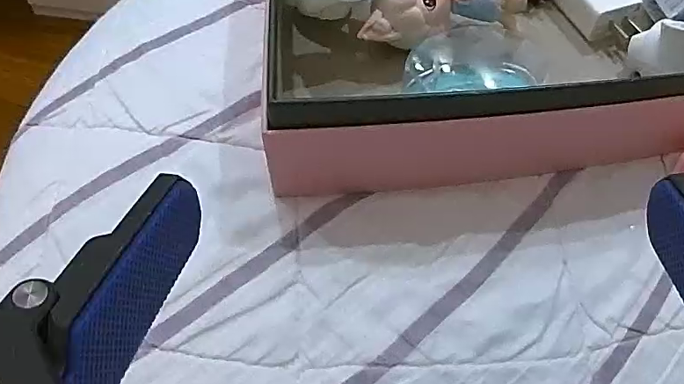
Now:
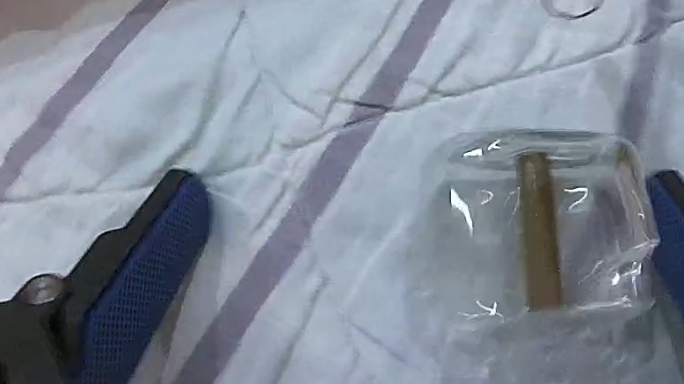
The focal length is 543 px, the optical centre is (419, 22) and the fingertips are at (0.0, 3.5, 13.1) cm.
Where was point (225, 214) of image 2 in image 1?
[556, 383]
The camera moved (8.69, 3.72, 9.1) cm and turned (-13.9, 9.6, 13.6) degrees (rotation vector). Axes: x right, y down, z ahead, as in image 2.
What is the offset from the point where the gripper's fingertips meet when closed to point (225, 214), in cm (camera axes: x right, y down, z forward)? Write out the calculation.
In image 1: (556, 383)
Lens distortion: too large to triangulate
Depth ≈ 10.5 cm
Right of the camera ≈ -4.1 cm
Down from the camera ≈ 4.1 cm
From the fingertips = (right, down, depth) - fingertips = (-4.1, 4.1, 10.5) - (0.0, 3.5, 13.1) = (-4.1, 0.6, -2.6) cm
Between the fingers? maybe
